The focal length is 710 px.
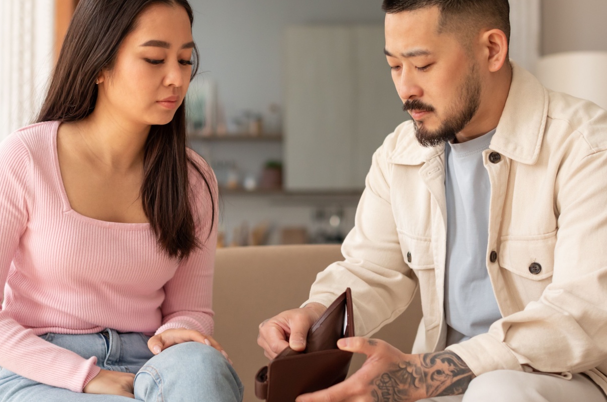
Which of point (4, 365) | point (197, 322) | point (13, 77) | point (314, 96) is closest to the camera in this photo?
point (4, 365)

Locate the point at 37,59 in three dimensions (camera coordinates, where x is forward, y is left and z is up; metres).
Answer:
(3.46, 1.32, 0.70)

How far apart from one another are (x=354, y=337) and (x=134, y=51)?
0.73 metres

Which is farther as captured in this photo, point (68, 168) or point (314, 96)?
point (314, 96)

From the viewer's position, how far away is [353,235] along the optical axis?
160cm

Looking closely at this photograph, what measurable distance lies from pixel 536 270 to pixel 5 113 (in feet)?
9.47

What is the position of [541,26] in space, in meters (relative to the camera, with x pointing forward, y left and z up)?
(3.44, -1.14, 0.84)

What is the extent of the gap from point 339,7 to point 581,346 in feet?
18.0

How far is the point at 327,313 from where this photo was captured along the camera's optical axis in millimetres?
1153

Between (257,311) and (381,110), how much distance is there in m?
4.25

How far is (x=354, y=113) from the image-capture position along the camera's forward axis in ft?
19.5

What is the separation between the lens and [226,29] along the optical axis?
6259 mm

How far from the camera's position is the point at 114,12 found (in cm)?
138

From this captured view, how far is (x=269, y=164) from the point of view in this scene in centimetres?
614

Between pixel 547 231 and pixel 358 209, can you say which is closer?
pixel 547 231

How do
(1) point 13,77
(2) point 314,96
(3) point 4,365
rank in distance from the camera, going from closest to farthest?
1. (3) point 4,365
2. (1) point 13,77
3. (2) point 314,96

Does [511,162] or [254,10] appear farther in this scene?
[254,10]

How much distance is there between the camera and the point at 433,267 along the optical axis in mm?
1451

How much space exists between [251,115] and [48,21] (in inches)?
114

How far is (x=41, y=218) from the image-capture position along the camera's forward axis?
1317 mm

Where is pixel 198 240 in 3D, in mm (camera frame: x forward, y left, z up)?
(1505, 226, -84)

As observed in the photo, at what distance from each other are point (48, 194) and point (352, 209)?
4.98 meters

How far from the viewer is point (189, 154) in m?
1.61
